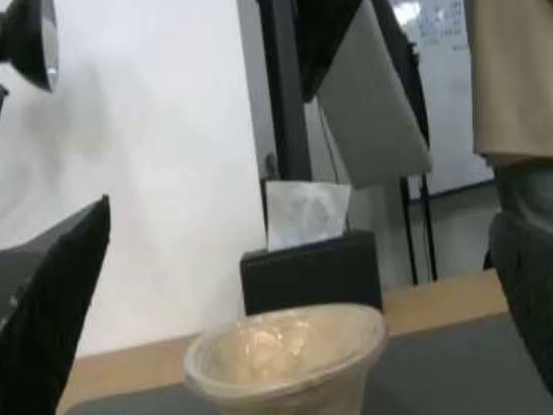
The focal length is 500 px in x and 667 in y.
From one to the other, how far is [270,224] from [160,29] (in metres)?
0.36

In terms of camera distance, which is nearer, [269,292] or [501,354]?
[501,354]

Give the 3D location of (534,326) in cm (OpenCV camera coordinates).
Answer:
(5.8, 2.0, 11.1)

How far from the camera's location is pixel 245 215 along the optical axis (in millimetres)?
896

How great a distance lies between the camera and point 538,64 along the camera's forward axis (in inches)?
48.69

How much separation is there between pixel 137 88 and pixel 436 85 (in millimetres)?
2296

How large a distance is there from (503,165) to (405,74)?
2.293ft

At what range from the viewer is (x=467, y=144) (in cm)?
286.4

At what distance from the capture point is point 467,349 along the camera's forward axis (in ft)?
1.63

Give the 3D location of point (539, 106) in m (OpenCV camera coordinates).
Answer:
(0.650, -0.189, 1.239)

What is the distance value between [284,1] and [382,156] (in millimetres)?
1198

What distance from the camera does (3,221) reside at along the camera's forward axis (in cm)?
89.0

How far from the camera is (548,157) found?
1.24m

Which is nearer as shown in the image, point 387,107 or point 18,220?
point 18,220

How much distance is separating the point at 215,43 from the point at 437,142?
2.21 metres

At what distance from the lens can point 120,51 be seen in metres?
0.89

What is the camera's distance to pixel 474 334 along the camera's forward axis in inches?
21.18

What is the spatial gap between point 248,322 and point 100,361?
462 mm

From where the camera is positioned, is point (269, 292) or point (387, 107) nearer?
point (269, 292)

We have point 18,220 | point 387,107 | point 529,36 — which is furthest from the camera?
point 387,107

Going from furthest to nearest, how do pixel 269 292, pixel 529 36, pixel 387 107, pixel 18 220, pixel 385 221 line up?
1. pixel 385 221
2. pixel 387 107
3. pixel 529 36
4. pixel 18 220
5. pixel 269 292

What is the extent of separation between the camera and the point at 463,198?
9.560ft

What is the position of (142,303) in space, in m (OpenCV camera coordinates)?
(-0.248, 0.132, 0.892)
